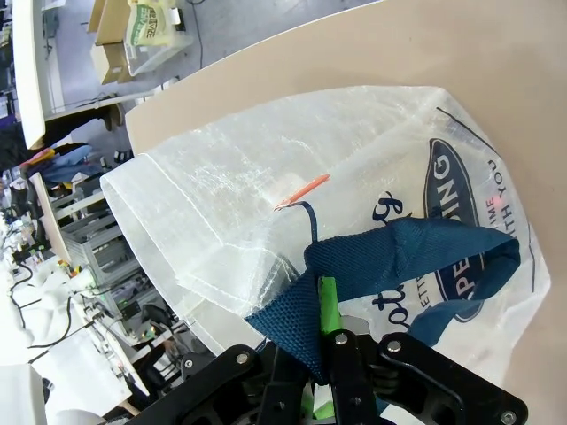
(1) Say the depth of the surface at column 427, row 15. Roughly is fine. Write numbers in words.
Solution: ten inches
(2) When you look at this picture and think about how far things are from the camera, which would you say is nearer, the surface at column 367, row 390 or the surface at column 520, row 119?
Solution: the surface at column 367, row 390
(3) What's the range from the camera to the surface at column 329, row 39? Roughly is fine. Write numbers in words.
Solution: thirteen inches
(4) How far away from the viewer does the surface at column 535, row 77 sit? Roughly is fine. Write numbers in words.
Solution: eight inches
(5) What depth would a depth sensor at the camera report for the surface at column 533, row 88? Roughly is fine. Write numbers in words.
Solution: nine inches
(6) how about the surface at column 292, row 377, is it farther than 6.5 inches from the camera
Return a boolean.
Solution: false
